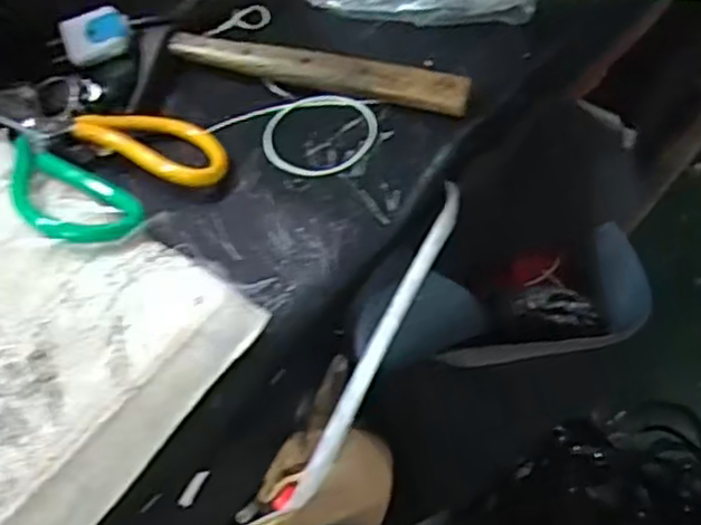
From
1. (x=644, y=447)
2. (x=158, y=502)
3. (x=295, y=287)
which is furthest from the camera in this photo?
(x=644, y=447)

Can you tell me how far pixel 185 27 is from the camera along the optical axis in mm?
550

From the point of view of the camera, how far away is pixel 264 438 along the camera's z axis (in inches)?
16.25

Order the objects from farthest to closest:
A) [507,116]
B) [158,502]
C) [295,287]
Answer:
1. [507,116]
2. [295,287]
3. [158,502]

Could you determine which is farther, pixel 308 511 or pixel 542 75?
pixel 542 75

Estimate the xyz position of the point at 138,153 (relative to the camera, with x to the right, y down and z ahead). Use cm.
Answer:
(-13.0, -6.7, 45.8)

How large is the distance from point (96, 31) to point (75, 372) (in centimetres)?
26.9

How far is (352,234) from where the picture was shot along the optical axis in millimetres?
430

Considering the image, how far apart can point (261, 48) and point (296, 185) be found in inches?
4.56

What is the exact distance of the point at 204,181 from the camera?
1.498ft

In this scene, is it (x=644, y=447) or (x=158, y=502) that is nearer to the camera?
(x=158, y=502)

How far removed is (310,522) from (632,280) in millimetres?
278

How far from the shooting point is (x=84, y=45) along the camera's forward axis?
1.701 ft

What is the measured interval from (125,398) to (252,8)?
0.326 meters

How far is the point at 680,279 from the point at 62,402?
1.062 meters

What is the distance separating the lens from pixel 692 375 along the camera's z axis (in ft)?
3.547

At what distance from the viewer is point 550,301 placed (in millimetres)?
500

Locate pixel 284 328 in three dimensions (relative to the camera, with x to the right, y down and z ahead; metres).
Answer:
(-0.036, 0.036, 0.404)

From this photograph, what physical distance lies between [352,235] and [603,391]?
2.437ft

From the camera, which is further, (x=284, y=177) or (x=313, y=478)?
(x=284, y=177)

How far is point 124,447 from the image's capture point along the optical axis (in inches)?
13.65

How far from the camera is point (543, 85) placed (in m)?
0.539

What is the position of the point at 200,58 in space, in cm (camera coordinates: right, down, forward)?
(-10.3, -14.0, 51.2)
